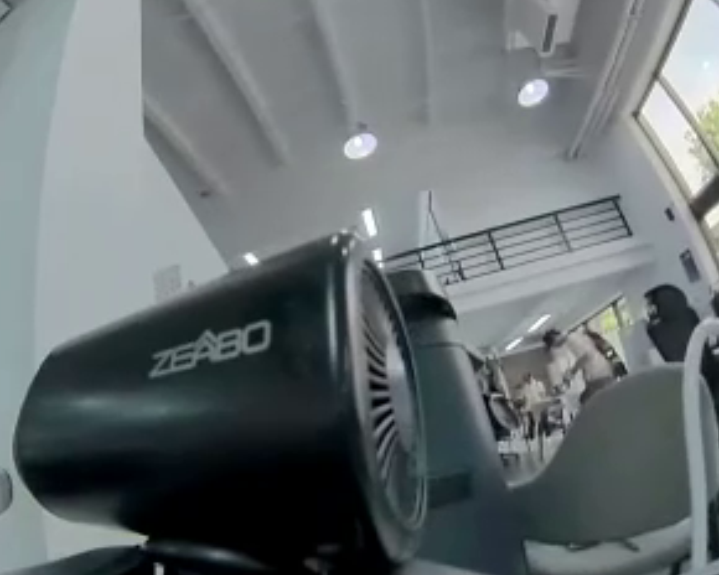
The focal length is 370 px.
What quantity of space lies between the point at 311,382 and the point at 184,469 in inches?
1.39

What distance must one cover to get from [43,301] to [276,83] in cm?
552.6

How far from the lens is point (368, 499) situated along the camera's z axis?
69mm

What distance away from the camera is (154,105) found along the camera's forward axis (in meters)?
4.623

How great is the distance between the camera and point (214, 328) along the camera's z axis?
8.0 cm

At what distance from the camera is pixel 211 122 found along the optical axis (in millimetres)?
5244

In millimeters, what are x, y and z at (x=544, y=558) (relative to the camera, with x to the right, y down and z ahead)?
(446, 554, 696)

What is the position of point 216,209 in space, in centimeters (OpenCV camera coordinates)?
(-249.3, -149.1, 649.0)

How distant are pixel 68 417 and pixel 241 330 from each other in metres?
0.055

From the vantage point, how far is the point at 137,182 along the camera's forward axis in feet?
1.990

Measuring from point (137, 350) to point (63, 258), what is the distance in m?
0.409

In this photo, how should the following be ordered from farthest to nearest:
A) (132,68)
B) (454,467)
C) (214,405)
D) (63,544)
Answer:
(132,68) → (454,467) → (63,544) → (214,405)

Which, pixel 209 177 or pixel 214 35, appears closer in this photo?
pixel 214 35

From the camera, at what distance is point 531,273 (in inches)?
226.61

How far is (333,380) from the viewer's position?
7.1 centimetres

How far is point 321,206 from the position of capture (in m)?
6.461

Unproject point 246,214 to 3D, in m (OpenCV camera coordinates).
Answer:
(-1.990, -1.386, 6.686)

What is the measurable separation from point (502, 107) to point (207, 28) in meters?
4.489

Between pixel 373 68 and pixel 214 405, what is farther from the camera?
pixel 373 68

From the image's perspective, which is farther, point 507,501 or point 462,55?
point 462,55

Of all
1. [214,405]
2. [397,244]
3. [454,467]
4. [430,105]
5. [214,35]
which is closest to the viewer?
[214,405]

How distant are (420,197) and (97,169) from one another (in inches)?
246.18

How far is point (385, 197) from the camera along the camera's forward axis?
20.763 ft
